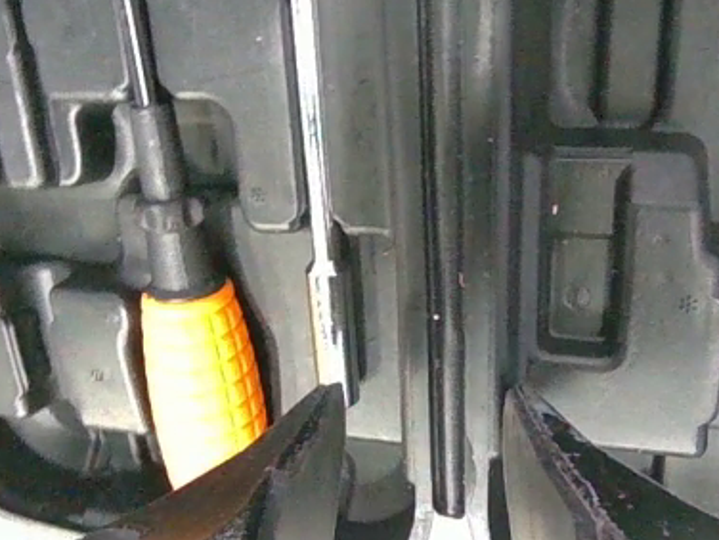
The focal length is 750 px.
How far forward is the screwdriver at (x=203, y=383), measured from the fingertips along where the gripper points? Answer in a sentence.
The forward offset of the screwdriver at (x=203, y=383) from the gripper's fingertips along the gripper's axis is 9 mm.

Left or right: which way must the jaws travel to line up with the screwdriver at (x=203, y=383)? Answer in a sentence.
From the hand's current position, the screwdriver at (x=203, y=383) is to the left.

